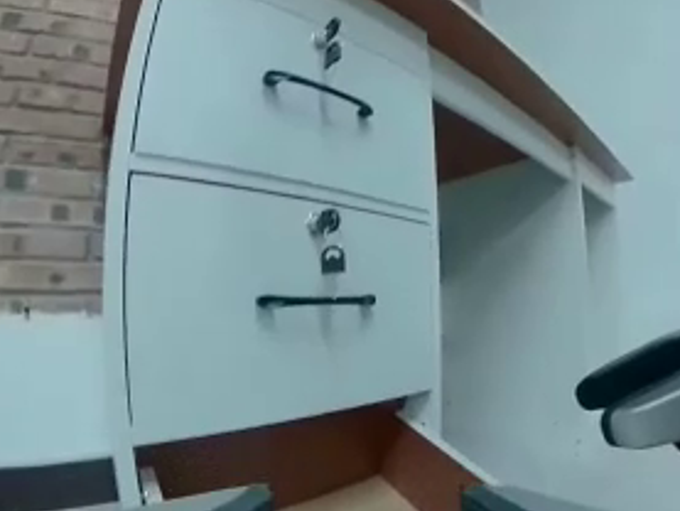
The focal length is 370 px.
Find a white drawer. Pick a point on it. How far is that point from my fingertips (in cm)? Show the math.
Where the fingertips would meet: pixel (402, 476), depth ≈ 11.0 cm
White drawer: pixel (209, 359), depth ≈ 25.2 cm
Ahead = object depth − fingertip depth = 25.2 − 11.0 = 14.2 cm
Right of the fingertips ≈ -12.8 cm
Down from the fingertips ≈ -1.4 cm
Straight-line distance = √(ahead² + right² + down²) = √(14.2² + (-12.8)² + (-1.4)²) = 19.2 cm
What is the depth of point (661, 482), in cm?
87.7
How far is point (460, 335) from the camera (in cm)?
101.6
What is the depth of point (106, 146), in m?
0.61
